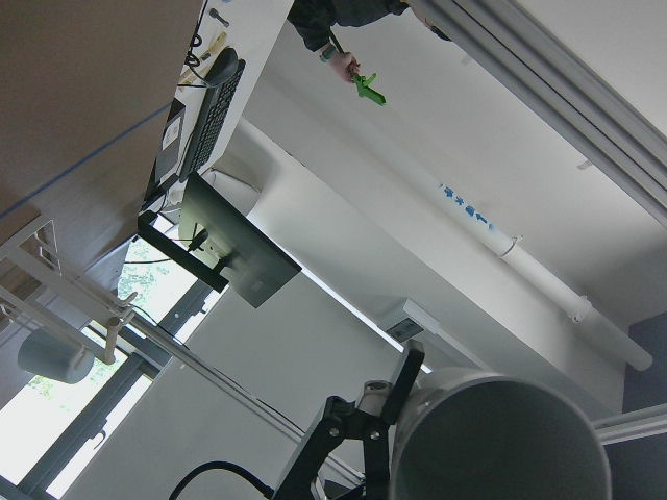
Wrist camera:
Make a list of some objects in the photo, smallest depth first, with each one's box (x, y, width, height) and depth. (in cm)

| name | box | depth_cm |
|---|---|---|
| white metal rack | [0, 216, 137, 149] | 67.3 |
| black computer mouse | [203, 47, 36, 39] | 111.6 |
| black monitor | [139, 173, 162, 134] | 120.4 |
| black keyboard | [179, 59, 66, 122] | 127.5 |

